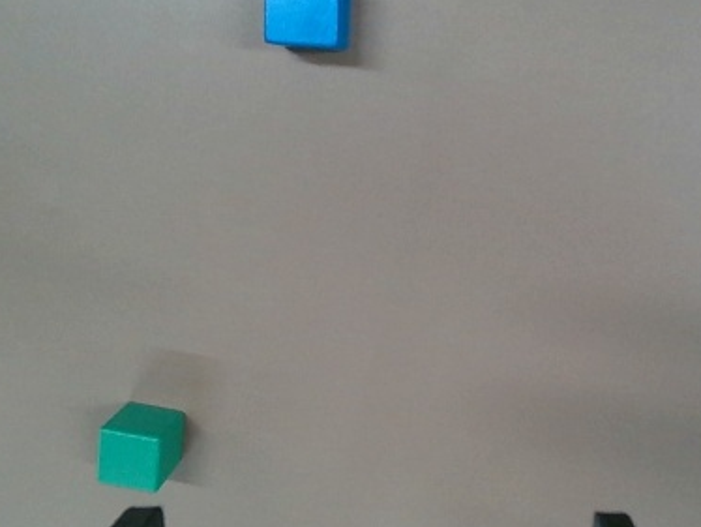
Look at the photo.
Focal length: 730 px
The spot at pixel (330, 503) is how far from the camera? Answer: 63.3 centimeters
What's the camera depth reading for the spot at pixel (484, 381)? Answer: 58.2 centimeters
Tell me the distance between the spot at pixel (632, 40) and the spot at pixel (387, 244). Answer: 23.5 centimeters
